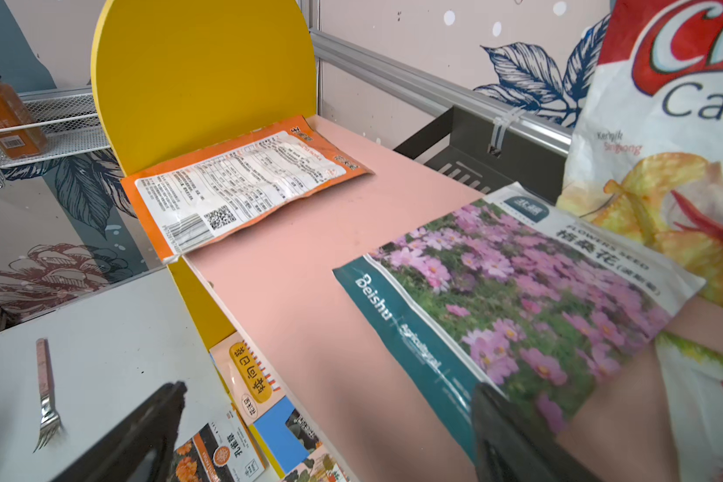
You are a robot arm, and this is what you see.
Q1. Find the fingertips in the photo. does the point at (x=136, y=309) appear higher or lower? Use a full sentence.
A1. In the photo, the point at (x=136, y=309) appears higher than the fingertips.

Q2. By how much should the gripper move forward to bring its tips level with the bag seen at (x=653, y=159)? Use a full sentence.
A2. Ignoring sideways offset, the bag seen at (x=653, y=159) is ahead of the fingertips along the gripper's pointing direction by 12.1 cm.

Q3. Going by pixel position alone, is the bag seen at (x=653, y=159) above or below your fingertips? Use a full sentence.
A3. The bag seen at (x=653, y=159) appears above the fingertips in the 2D image.

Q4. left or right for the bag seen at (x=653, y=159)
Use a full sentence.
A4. The bag seen at (x=653, y=159) is positioned to the gripper's right.

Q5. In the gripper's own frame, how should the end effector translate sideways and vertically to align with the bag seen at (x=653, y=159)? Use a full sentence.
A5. The sideways and vertical offset from the gripper's axis to the bag seen at (x=653, y=159) is 20.5 cm right and 4.3 cm up.

